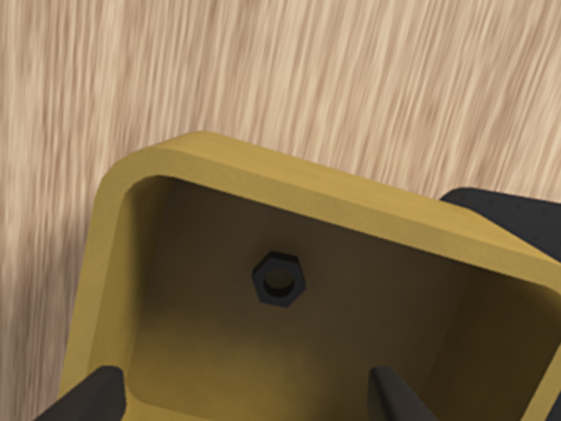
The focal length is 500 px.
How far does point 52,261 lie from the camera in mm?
209

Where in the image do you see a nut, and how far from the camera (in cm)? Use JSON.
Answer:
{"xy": [275, 293], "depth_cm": 19.9}

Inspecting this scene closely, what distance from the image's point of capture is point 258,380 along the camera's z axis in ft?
0.703

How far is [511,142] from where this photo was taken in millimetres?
197

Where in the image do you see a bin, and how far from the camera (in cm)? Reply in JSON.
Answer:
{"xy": [288, 388], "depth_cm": 21.5}

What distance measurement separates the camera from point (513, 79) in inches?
7.56

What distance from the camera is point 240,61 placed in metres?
0.192

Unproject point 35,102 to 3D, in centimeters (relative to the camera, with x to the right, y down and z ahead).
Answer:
(-9.3, -4.0, 19.6)

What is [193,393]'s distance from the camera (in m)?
0.216

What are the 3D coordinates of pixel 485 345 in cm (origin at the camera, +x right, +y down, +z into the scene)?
(7.4, 4.9, 17.6)

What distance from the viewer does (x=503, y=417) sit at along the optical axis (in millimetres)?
151

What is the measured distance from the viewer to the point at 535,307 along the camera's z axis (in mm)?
154
